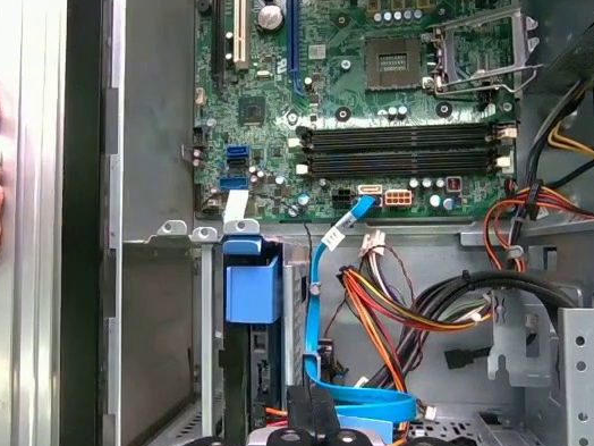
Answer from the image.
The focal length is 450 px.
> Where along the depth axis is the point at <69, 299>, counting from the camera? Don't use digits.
Two hundred millimetres.
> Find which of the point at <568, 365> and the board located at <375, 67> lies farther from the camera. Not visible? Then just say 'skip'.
The board located at <375, 67>.
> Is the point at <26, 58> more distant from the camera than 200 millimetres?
Yep.
